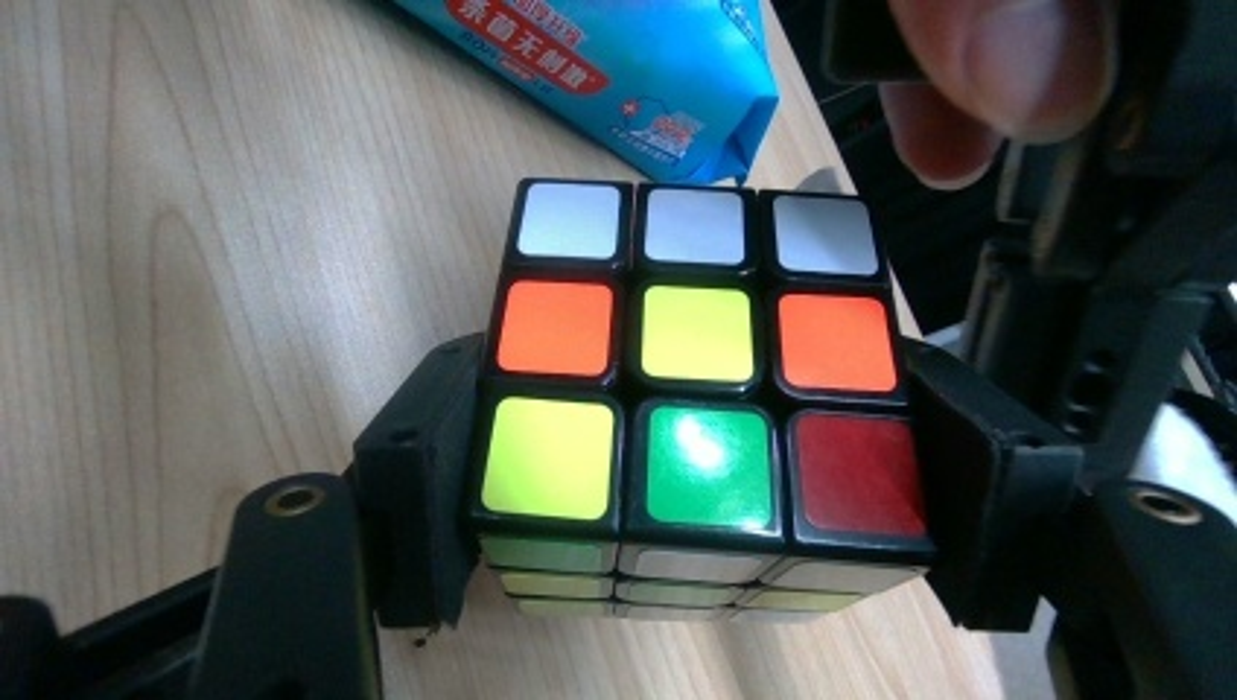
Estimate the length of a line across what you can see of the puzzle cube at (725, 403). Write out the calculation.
True span ≈ 4.9 cm
Opposite edges: (481, 394), (910, 411)
Span in the image = √((910 - 481)² + (411 - 394)²) = 429 px
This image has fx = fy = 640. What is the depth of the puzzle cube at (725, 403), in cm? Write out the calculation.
Distance = focal length × true span / span in the image = 640 × 4.9 / 429 = 7.3 cm
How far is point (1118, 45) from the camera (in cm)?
6.2
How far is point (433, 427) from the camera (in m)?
0.061
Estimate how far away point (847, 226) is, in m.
0.084
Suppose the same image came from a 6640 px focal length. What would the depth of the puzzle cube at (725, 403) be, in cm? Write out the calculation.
Distance = focal length × true span / span in the image = 6640 × 4.9 / 429 = 75.8 cm
